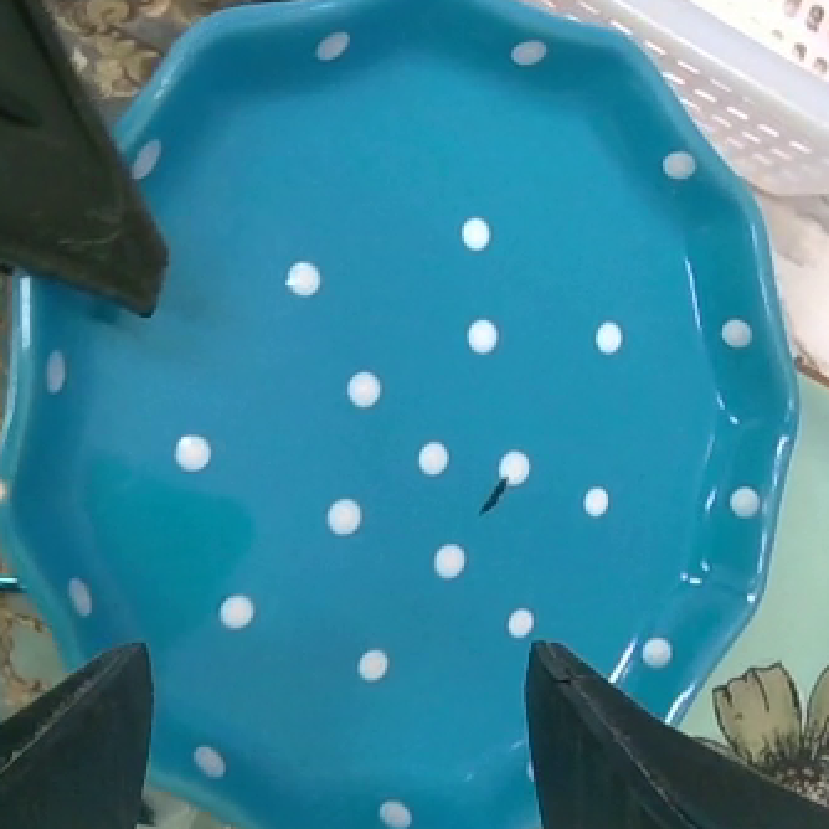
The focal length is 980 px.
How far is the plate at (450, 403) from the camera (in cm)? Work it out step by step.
Actual span ≈ 18.1 cm
Opposite edges: (66, 654), (719, 160)
Span in the image = √((719 - 66)² + (654 - 160)²) = 819 px
Depth = focal length · actual span / span in the image = 980 · 18.1 / 819 = 21.7 cm
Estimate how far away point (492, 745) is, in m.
0.24
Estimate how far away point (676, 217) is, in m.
0.23
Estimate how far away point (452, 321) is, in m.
0.22
